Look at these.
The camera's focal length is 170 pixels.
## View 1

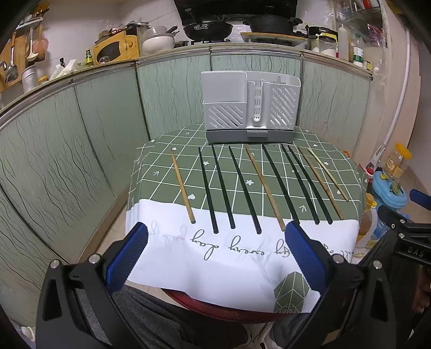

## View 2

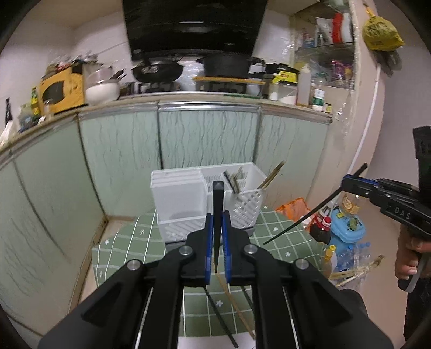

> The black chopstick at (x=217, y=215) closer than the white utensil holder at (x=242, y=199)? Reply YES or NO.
YES
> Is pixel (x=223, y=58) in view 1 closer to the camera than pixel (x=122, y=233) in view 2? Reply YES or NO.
NO
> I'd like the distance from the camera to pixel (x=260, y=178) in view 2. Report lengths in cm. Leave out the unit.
36.4
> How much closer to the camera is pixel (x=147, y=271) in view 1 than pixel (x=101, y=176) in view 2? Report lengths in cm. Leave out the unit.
56.1
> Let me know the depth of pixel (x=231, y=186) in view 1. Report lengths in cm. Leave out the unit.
29.5
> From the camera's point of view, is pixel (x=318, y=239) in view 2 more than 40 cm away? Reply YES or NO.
YES
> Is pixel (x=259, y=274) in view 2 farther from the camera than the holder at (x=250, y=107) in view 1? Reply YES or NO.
NO
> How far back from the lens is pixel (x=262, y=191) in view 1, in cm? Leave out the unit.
28.2
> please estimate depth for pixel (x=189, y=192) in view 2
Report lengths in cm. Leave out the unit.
32.0
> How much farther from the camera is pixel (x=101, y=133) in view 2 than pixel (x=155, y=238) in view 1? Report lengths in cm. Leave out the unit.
42.5
